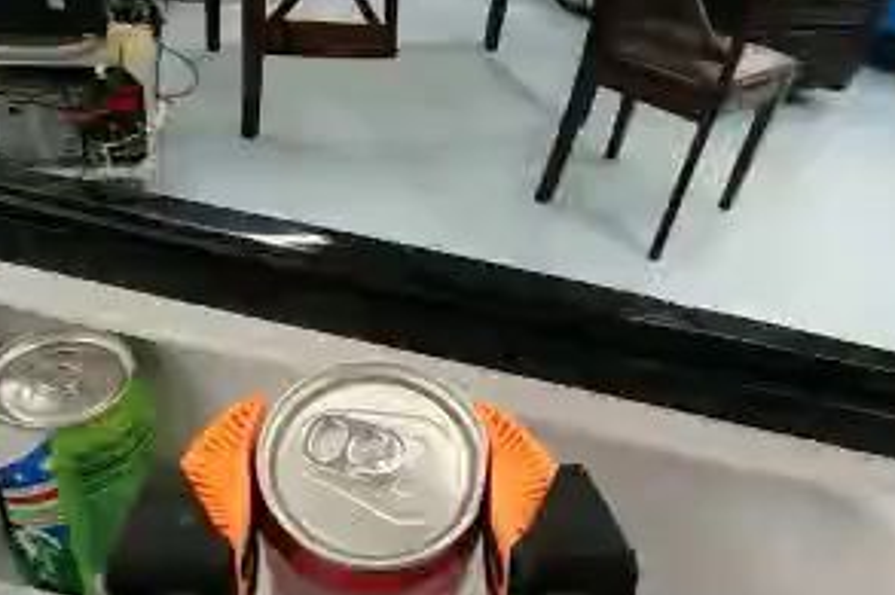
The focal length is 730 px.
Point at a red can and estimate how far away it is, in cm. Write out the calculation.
Position in the image: (368, 450)
Endpoints: (270, 529), (471, 529)
Apparent size = 471 − 270 = 201 px
Actual size ≈ 4.0 cm
Distance = focal length × actual size / apparent size = 730 × 4.0 / 201 = 14.5 cm
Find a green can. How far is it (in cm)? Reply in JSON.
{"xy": [62, 410], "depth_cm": 25.8}
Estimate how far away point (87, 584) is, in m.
0.296
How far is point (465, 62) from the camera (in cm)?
283.5
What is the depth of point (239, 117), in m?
2.215
